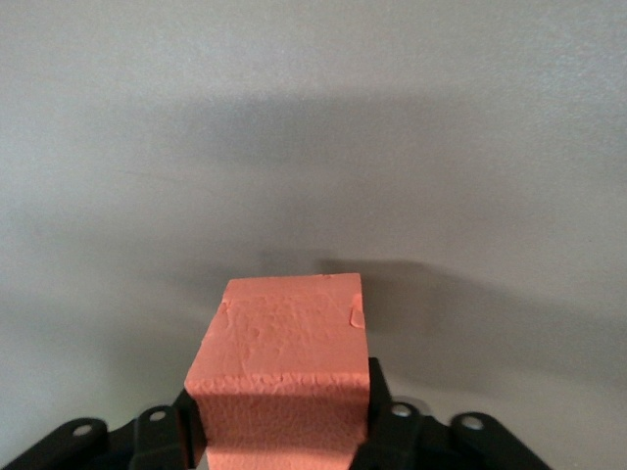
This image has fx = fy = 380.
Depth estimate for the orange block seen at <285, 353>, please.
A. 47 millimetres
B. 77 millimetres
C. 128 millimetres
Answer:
C
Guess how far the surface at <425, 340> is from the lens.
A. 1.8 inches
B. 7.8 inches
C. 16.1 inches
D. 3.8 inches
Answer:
B
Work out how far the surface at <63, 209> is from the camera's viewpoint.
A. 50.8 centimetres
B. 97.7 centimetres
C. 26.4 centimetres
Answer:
C
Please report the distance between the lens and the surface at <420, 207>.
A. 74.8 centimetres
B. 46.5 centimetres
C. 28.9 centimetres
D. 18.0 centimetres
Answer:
D
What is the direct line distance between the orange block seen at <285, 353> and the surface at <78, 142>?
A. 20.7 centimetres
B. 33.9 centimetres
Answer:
A
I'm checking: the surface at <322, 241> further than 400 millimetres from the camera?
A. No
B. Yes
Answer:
A
